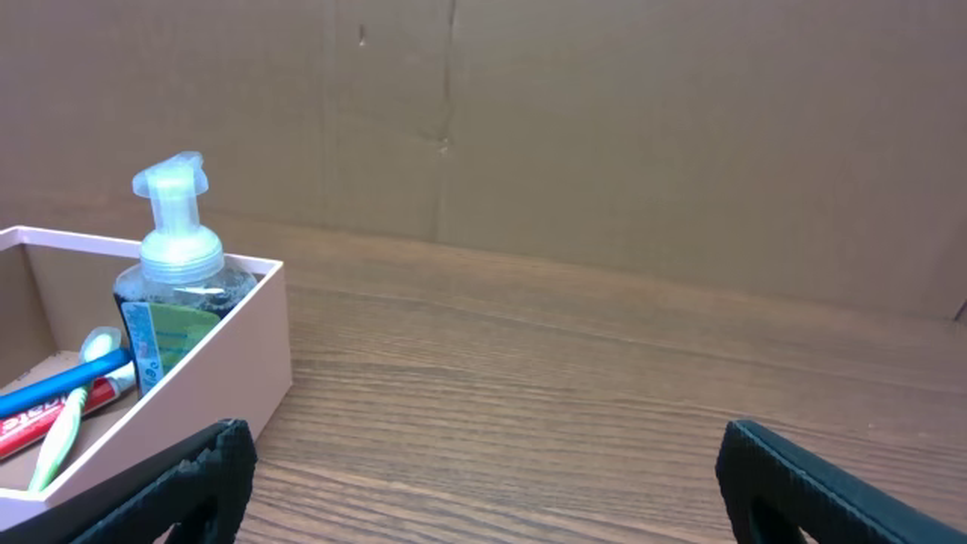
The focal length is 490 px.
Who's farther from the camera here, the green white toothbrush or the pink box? In terms of distance to the camera, between the green white toothbrush and the pink box the larger belongs to the pink box.
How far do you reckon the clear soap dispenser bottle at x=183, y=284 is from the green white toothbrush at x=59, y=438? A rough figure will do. As the crow flies, the clear soap dispenser bottle at x=183, y=284 to the green white toothbrush at x=59, y=438 is 11 cm.
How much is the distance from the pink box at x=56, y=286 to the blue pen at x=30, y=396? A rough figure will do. The pink box at x=56, y=286 and the blue pen at x=30, y=396 are 10 cm apart.
